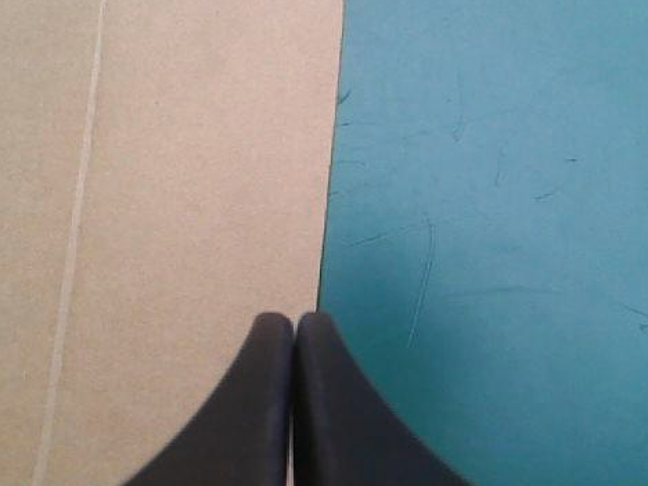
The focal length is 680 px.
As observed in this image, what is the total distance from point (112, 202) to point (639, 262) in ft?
0.65

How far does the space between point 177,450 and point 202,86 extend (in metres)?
0.21

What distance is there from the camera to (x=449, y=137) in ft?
0.86

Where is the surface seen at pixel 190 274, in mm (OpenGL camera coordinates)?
(-52, -12, -266)

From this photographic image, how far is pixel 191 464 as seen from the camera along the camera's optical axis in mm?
75

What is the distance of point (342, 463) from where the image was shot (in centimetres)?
7.7

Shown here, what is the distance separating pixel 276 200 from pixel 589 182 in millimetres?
116

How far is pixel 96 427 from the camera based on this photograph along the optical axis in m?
0.27

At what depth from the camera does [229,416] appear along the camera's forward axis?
0.09m

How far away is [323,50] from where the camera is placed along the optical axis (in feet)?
0.87

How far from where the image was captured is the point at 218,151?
26.7 cm

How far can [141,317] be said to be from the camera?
0.27 m

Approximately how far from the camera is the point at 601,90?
25.9cm

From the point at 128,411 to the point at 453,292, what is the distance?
13.1cm

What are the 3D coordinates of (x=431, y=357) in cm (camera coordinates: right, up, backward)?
(3.9, -4.2, -26.0)

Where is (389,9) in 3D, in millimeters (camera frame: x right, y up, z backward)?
(26, 92, -266)

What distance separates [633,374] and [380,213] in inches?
4.11

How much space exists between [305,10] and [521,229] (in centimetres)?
11.9
